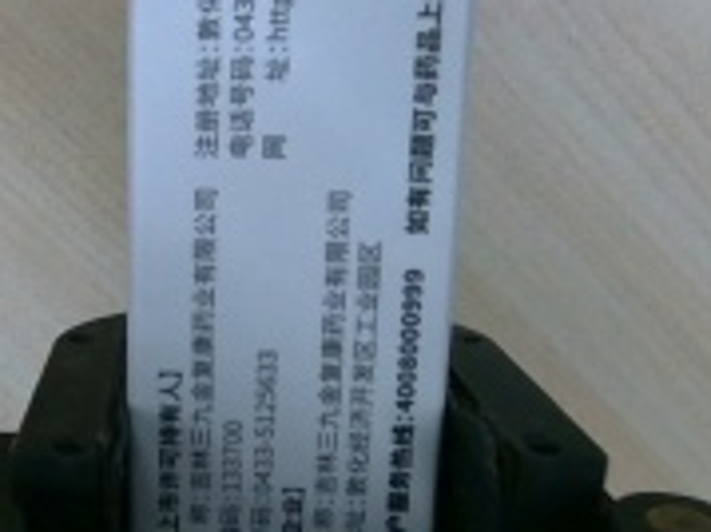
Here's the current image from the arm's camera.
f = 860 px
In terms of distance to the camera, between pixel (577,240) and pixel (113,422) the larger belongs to pixel (577,240).
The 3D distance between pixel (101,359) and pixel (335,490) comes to 0.027 meters.
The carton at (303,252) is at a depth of 0.077 meters.
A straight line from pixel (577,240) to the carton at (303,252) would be 0.114 meters long.
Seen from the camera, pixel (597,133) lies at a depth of 0.179 meters.
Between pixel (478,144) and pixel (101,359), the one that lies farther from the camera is pixel (478,144).
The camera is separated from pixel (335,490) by 0.081 meters.
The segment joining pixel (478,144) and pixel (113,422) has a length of 0.115 meters.
